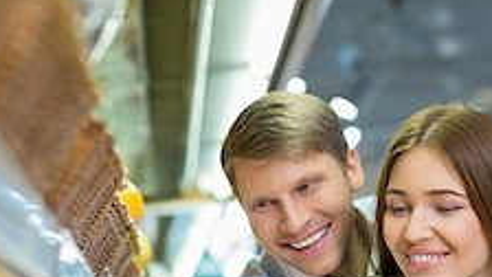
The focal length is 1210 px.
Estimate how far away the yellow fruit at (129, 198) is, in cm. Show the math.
Edge pixels: (122, 183), (142, 218)
Physical size ≈ 7.4 cm
Apparent size = √((142 − 122)² + (218 − 183)²) = 40 px
Depth = focal length × physical size ÷ apparent size = 1210 × 7.4 ÷ 40 = 223.8 cm
